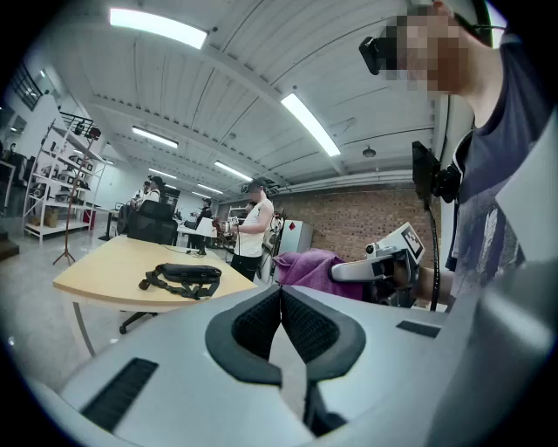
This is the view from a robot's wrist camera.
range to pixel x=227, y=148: 2850 millimetres
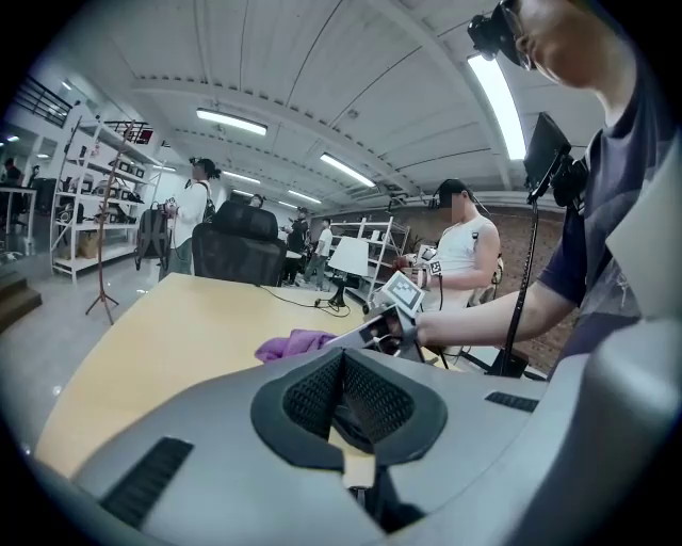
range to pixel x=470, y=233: 630 millimetres
